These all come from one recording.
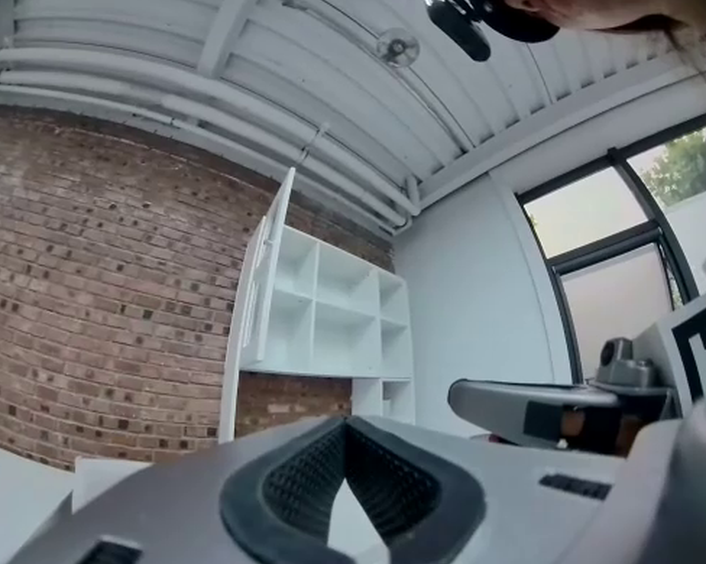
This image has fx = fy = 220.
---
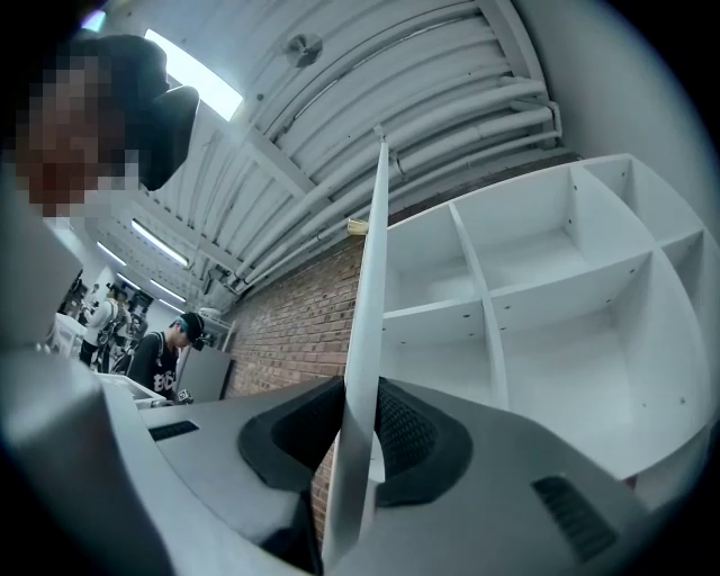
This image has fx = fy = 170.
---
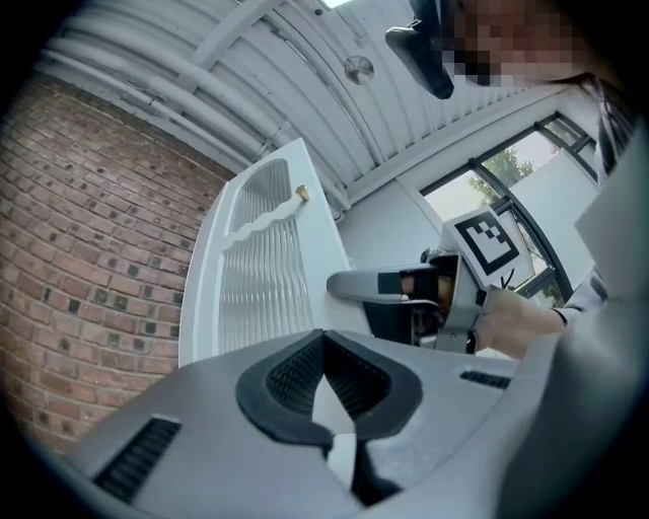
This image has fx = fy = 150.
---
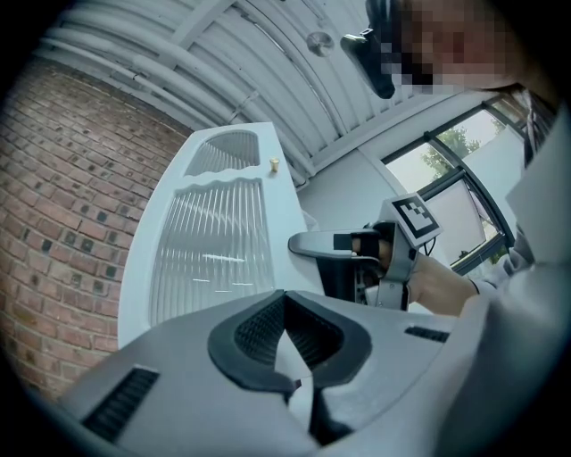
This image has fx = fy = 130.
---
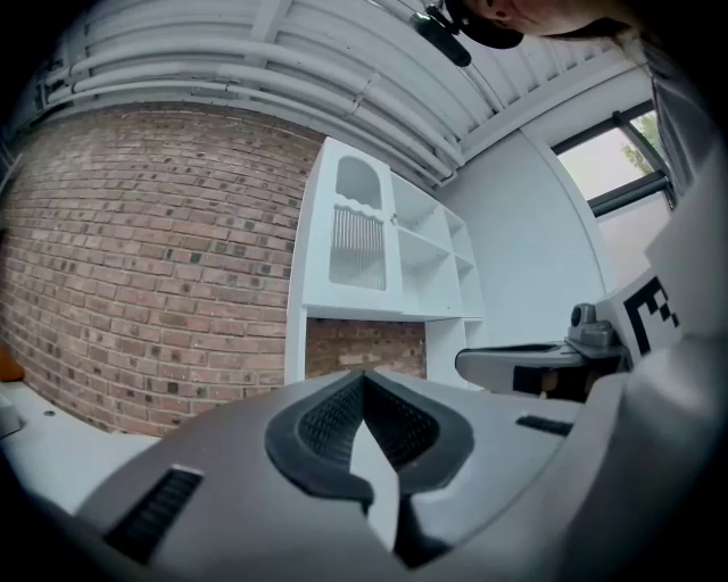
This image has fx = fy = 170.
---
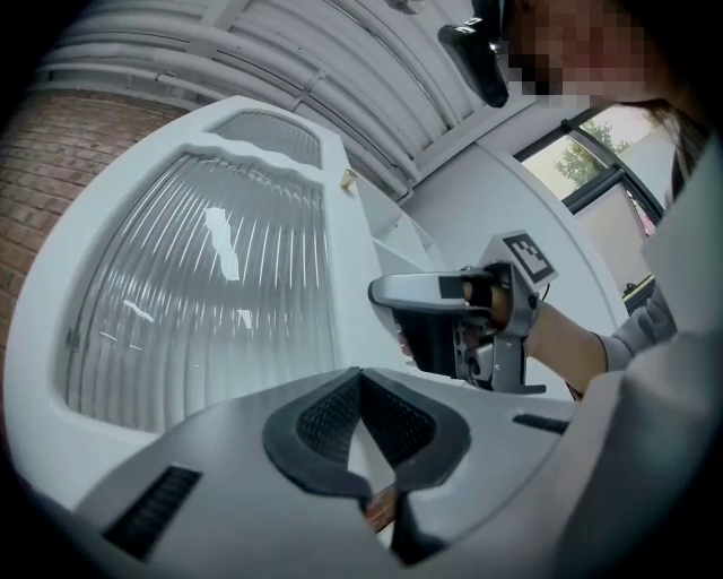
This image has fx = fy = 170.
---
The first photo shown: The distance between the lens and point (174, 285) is 83.3 cm.
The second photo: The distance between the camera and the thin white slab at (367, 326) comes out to 10.9 cm.
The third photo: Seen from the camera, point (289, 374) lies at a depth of 6.7 cm.
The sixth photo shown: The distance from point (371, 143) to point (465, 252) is 98.4 cm.
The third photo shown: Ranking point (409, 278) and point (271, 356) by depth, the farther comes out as point (409, 278).
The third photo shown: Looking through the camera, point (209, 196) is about 73.0 cm away.
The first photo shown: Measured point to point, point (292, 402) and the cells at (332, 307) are 55.1 cm apart.
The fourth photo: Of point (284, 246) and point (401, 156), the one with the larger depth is point (401, 156).
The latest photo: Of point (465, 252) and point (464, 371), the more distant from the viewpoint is point (465, 252).
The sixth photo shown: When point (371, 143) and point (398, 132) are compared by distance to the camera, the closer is point (371, 143).
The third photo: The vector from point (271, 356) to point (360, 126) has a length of 179.4 cm.
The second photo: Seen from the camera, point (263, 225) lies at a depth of 180.2 cm.
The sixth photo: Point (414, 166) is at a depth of 107.8 cm.
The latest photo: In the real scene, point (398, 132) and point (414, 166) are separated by 44.4 cm, point to point.
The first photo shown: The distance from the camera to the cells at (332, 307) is 105.0 cm.
